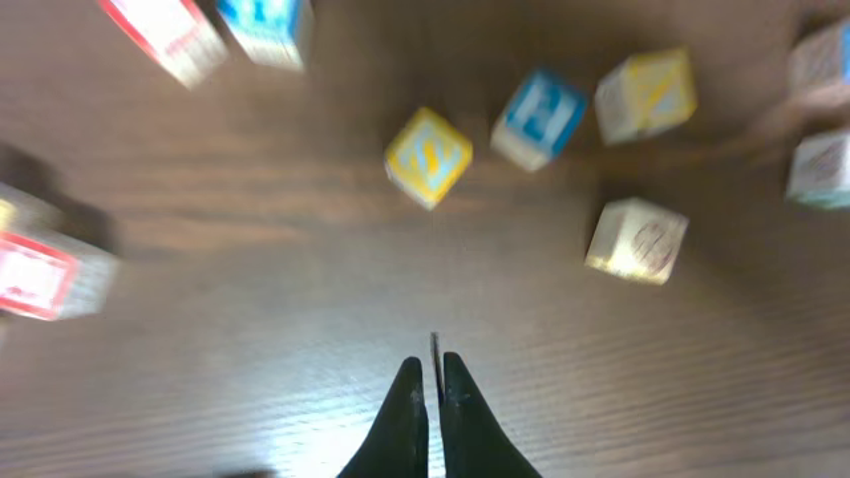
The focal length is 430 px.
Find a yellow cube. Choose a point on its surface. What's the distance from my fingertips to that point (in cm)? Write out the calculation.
Where the fingertips would meet: at (420, 395), depth ≈ 9.5 cm
Yellow cube: at (428, 158), depth ≈ 19.5 cm
Ahead = object depth - fingertip depth = 19.5 - 9.5 = 10.0 cm
Right of the fingertips ≈ 0.4 cm
Down from the fingertips ≈ -7.0 cm
Straight-line distance = √(ahead² + right² + down²) = √(10.0² + 0.4² + (-7.0)²) = 12.2 cm
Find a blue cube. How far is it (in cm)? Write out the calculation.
Position in the image: (543, 117)
Edge pixels: (513, 161), (564, 81)
Apparent size = √((564 - 513)² + (161 - 81)²) = 95 px
Physical size ≈ 4.4 cm
Depth = focal length · physical size / apparent size = 430 · 4.4 / 95 = 19.9 cm
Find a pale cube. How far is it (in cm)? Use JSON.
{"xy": [638, 239], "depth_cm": 20.1}
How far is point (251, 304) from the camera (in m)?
0.22
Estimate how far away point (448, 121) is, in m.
0.23
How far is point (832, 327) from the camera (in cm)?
24.0
